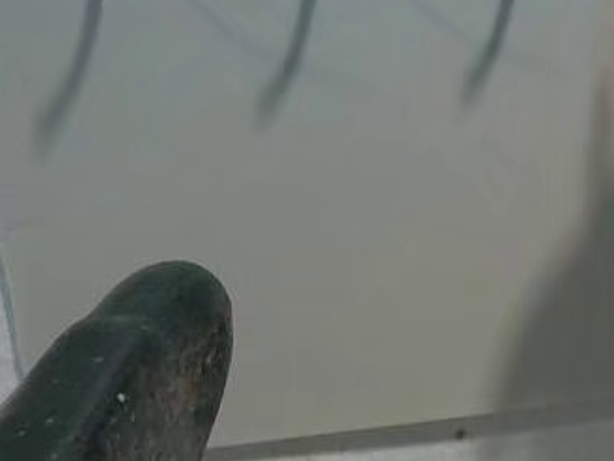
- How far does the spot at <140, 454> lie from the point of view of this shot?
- about 0.073 meters
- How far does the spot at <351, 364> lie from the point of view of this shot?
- about 0.256 meters
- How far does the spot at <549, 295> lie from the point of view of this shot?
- about 0.250 meters
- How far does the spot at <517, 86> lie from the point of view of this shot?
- about 0.233 meters
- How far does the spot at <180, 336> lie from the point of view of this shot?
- about 0.084 meters
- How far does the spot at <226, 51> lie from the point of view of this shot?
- about 0.231 meters
